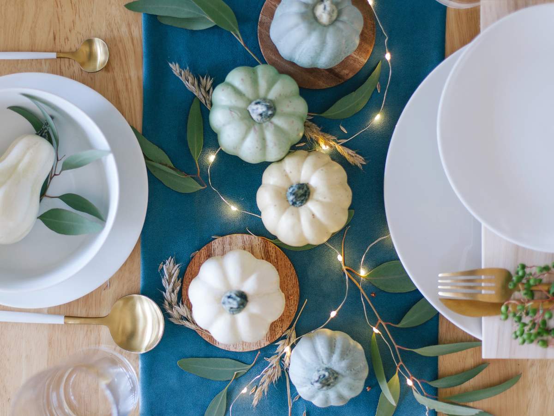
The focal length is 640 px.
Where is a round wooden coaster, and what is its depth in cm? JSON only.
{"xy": [257, 253], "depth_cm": 61.5}
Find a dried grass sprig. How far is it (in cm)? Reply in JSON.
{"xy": [172, 296], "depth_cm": 61.3}
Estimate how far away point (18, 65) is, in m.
0.612
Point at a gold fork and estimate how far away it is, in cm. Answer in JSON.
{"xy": [481, 285], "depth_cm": 52.6}
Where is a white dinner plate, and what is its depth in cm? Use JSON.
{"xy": [428, 199], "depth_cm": 55.7}
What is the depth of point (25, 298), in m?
0.595
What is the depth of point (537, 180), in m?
0.503
